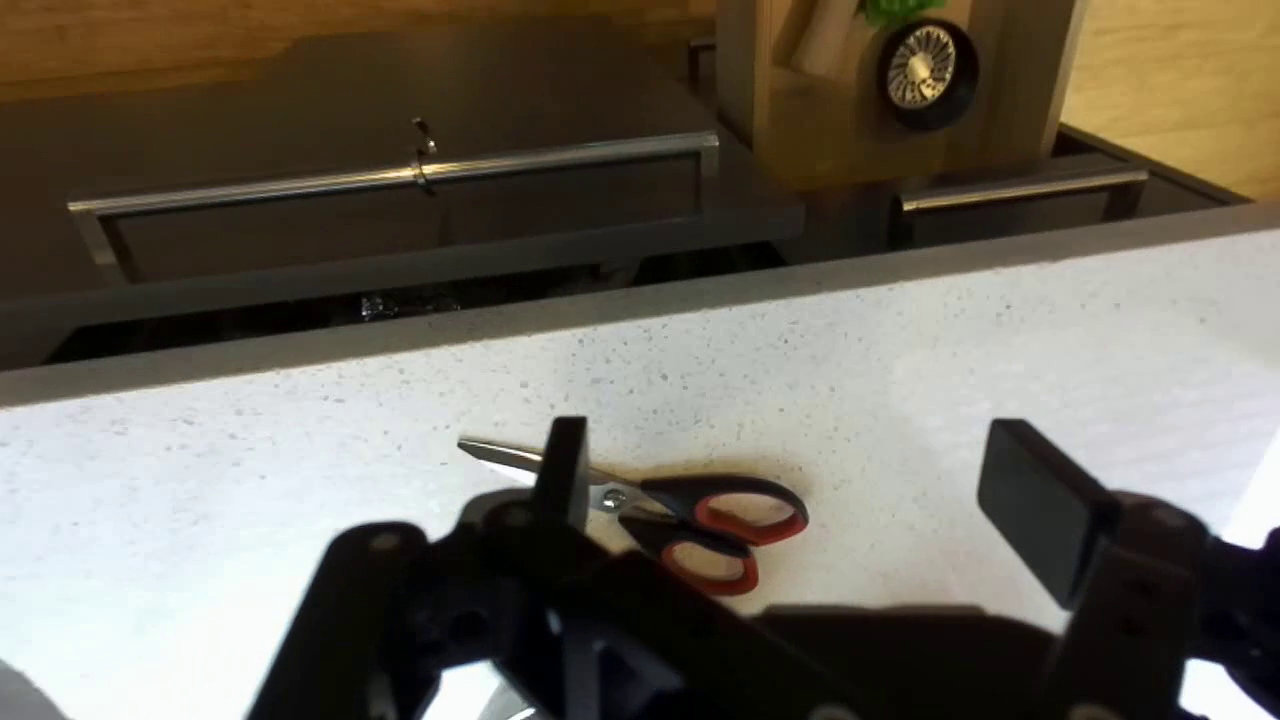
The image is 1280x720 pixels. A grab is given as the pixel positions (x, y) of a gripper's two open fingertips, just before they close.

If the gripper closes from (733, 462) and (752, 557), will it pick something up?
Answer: No

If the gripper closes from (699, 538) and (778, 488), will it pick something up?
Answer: No

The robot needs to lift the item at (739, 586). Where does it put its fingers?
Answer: [[680, 550], [799, 476]]

